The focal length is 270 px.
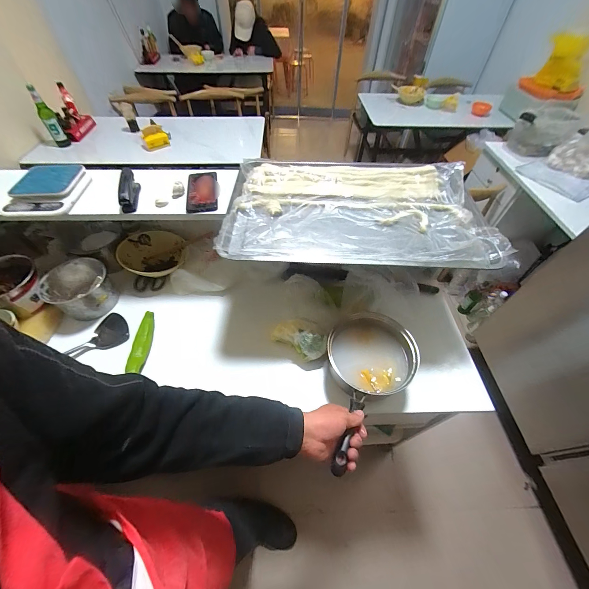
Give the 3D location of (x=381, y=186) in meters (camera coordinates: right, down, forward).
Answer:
(0.217, -0.270, 0.680)

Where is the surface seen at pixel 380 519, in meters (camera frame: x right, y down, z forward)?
(0.331, 0.864, 1.041)

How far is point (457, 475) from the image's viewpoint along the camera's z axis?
106.7 cm

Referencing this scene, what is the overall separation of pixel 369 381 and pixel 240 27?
263.4 centimetres

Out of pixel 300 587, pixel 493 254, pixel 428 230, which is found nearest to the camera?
pixel 493 254

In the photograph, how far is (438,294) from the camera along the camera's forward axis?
30.64 inches

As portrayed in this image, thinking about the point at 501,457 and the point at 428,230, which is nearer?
the point at 428,230

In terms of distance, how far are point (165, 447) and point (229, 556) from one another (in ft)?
1.37

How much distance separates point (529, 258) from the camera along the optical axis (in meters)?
1.34

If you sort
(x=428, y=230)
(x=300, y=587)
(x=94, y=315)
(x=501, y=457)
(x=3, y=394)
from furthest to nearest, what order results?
(x=501, y=457) > (x=300, y=587) > (x=94, y=315) > (x=428, y=230) > (x=3, y=394)

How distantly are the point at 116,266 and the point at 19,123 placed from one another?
3.643 feet

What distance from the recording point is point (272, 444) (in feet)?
1.28

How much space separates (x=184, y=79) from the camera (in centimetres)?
203.9

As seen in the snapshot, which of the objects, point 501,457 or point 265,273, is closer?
point 265,273

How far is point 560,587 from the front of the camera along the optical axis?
35.71 inches

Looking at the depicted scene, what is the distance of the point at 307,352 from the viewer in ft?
2.12

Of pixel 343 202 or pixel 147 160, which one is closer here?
pixel 343 202

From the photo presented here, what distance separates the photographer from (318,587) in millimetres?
951

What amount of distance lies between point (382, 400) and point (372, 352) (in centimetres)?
10.8

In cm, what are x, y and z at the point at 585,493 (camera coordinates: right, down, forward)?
(124.4, 85.2, 116.1)

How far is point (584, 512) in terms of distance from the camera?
1.15 metres

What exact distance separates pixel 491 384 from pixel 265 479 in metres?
1.12

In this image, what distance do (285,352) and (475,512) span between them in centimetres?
99.9
